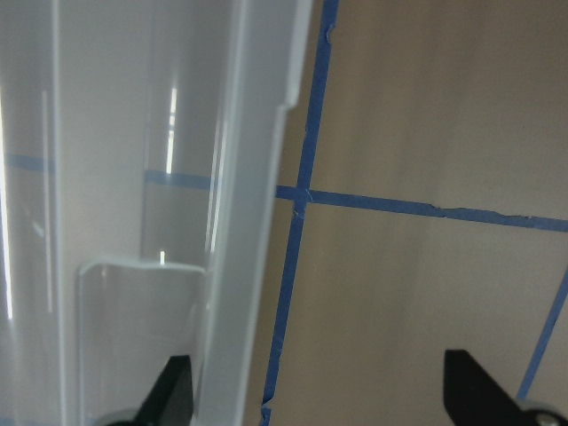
Give me the range from the camera to the surface at 74,169.
A: 54.1 cm
B: 16.1 cm
C: 29.5 cm
C: 29.5 cm
What's the distance to the surface at 487,283 from the camera position?
A: 34.5 cm
B: 70.5 cm
C: 144.0 cm
A: 34.5 cm
Identify whichever of the surface at 418,213 and the surface at 193,34 lies farther from the camera.
A: the surface at 418,213
B: the surface at 193,34
A: the surface at 418,213
How much distance lies between the surface at 193,34 and the surface at 205,274, point to point?
A: 17.6 cm
B: 8.9 cm
A: 17.6 cm
Tell me the distance from the camera to the surface at 120,238.
A: 31.4 cm
B: 14.8 cm
A: 31.4 cm
How far is the surface at 205,274 from me, looking through this camera?
A: 32.8 cm
B: 57.7 cm
C: 18.7 cm
A: 32.8 cm
Give the depth of the surface at 527,145 relative to the camera.
A: 55.6 cm
B: 30.9 cm
C: 17.2 cm
B: 30.9 cm
